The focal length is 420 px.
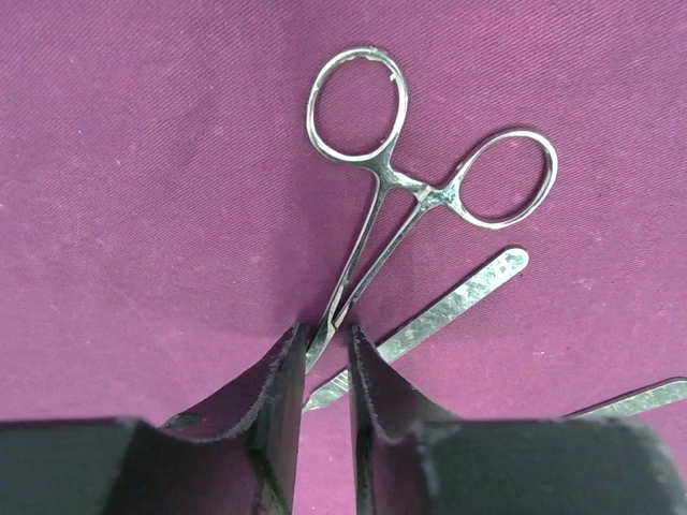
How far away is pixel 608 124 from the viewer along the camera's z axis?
0.097 m

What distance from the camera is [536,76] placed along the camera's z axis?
0.303 feet

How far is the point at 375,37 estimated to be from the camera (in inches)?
3.58

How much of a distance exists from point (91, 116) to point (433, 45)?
3.47 inches

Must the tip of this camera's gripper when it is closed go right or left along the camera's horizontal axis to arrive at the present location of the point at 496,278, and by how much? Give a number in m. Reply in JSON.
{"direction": "right", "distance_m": 0.052}

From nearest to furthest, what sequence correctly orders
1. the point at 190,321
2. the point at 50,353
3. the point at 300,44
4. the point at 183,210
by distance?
1. the point at 300,44
2. the point at 183,210
3. the point at 190,321
4. the point at 50,353

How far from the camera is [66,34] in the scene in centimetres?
9.7

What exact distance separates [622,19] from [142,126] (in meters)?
0.113

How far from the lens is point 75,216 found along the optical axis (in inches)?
5.05

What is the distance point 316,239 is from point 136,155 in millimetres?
54

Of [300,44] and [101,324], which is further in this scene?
[101,324]

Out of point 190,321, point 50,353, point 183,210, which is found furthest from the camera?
point 50,353

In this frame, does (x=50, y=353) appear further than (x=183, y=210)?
Yes

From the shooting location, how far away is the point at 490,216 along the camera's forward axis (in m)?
0.115

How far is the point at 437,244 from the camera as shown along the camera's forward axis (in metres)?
0.122

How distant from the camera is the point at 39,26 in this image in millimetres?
96

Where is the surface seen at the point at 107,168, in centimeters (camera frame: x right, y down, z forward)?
(-6.9, -2.6, 11.7)

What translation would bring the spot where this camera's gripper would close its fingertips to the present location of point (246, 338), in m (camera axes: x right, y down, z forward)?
(-0.030, 0.004, 0.006)

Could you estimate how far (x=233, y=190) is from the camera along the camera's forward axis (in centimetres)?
11.8

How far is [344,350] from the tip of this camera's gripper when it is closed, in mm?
11

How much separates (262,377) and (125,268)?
75 mm

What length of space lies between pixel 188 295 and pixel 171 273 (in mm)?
10

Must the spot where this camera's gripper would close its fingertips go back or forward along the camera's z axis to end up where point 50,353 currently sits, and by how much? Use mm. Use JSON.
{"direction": "forward", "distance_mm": 24}

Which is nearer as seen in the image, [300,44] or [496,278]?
[300,44]

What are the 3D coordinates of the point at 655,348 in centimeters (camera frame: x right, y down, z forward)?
(10.1, 2.9, 13.8)

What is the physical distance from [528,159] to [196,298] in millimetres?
112

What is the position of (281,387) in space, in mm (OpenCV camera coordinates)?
(-15, 28, 91)
